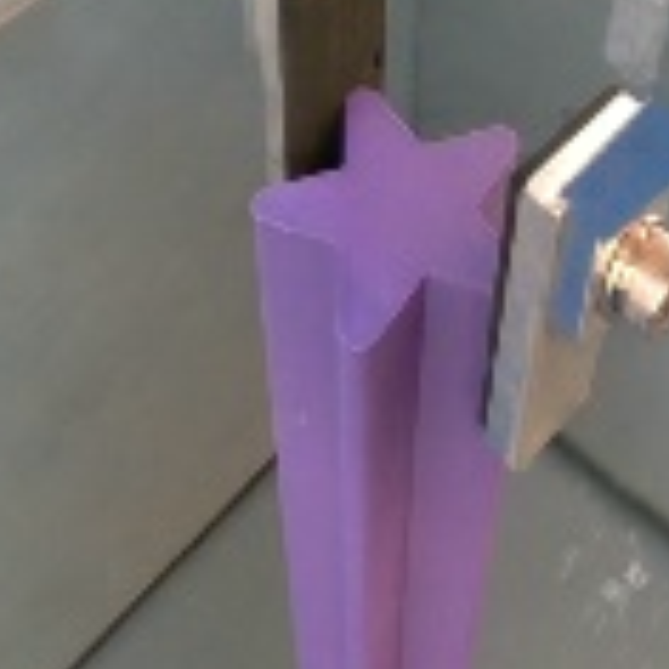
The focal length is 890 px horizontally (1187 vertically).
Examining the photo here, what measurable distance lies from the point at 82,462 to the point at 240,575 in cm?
9.1

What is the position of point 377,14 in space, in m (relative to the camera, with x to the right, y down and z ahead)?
(0.007, -0.038, 0.148)

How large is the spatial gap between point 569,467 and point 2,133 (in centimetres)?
31.5

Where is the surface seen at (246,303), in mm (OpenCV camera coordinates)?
(-47, -12, 487)

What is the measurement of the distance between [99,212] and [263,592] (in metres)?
0.164

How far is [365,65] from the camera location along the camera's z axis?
15.1 centimetres

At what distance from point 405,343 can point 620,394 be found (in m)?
0.365

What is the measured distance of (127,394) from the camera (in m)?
0.448

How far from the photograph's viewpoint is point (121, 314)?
450 millimetres

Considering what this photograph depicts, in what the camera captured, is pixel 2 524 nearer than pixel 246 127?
Yes

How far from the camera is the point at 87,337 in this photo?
0.441m

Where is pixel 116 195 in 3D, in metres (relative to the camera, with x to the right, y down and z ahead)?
(-0.108, -0.051, 0.454)

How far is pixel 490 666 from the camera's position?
16.53 inches

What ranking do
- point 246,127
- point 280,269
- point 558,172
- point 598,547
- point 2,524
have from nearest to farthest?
point 558,172, point 280,269, point 2,524, point 598,547, point 246,127

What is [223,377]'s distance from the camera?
477 millimetres

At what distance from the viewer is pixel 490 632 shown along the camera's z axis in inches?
16.95

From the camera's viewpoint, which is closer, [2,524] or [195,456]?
[2,524]

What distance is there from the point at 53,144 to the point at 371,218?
0.335 m

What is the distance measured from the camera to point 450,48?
535 millimetres

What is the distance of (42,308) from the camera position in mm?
431

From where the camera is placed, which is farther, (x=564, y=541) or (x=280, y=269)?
(x=564, y=541)

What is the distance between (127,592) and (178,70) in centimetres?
20.3

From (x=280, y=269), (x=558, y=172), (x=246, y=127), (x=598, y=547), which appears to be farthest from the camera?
(x=246, y=127)
